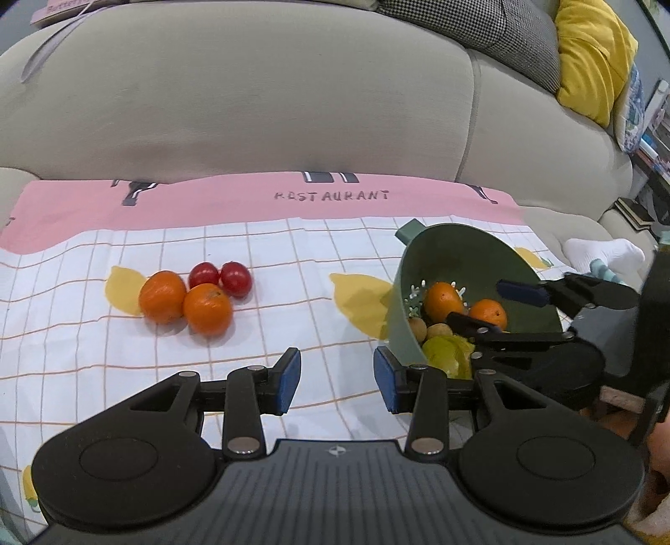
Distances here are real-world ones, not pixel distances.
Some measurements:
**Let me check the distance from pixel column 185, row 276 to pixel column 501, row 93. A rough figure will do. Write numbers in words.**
Sixty-four centimetres

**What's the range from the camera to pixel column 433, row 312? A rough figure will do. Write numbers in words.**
Thirty-one centimetres

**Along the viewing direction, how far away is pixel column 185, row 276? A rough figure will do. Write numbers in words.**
Twenty-nine centimetres

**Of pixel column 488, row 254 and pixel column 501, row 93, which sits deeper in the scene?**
Pixel column 501, row 93

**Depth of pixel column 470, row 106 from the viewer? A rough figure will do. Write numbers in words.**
Forty-eight centimetres

